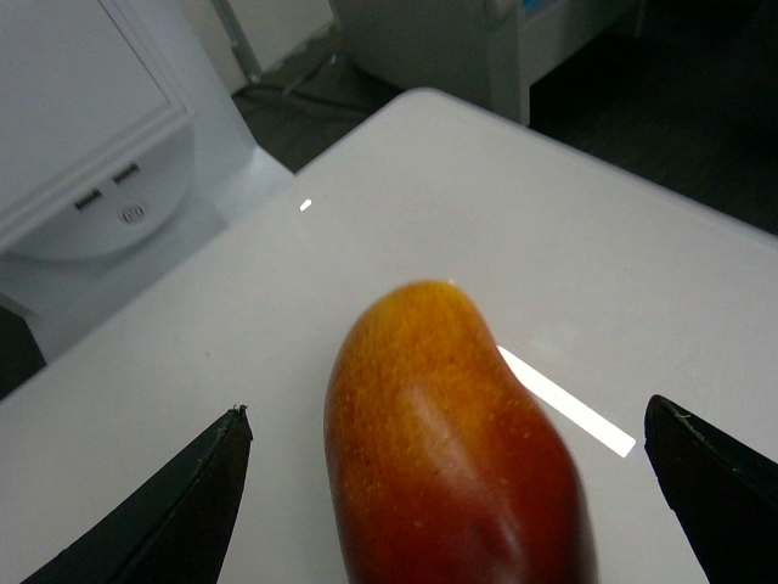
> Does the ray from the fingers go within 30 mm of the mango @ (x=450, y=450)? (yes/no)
yes
